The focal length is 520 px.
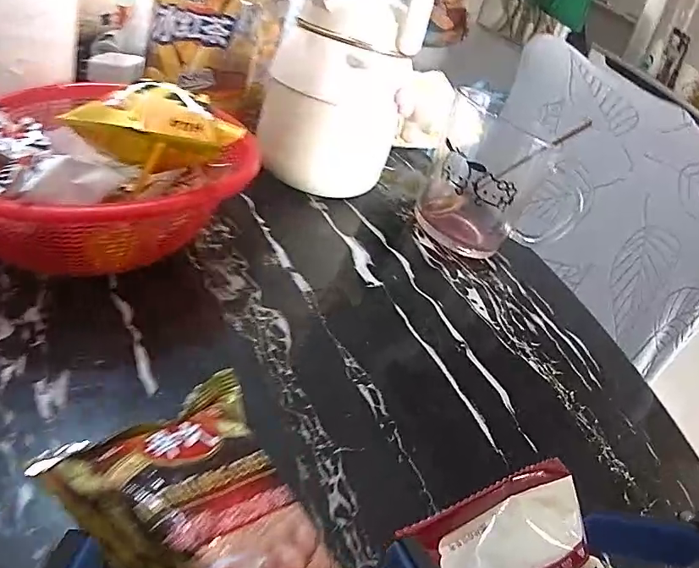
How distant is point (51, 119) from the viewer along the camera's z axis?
0.287 meters

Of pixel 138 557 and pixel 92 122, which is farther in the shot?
pixel 92 122

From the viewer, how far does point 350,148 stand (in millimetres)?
349

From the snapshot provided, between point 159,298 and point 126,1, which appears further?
point 126,1

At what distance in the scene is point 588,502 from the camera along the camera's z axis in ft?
0.777

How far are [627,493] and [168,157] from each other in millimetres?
297

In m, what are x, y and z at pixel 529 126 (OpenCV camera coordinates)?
(0.262, -0.233, 0.696)

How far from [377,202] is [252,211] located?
11.2 centimetres

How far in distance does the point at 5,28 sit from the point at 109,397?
25.7 centimetres

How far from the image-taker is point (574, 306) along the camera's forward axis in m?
0.403

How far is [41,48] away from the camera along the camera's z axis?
0.275 meters

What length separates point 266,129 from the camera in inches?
14.03

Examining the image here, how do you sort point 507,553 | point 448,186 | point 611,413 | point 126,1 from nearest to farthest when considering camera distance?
point 507,553
point 611,413
point 448,186
point 126,1

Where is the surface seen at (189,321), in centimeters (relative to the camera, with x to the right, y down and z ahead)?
(-7.4, 1.6, 23.4)

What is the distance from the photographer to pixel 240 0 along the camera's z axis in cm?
33.2

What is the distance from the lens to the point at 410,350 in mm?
275

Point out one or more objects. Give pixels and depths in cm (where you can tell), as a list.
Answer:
- brown snack packet (214, 536): 11.6 cm
- red basket (106, 249): 20.7 cm
- glass mug (480, 197)

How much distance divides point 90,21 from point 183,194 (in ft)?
1.465
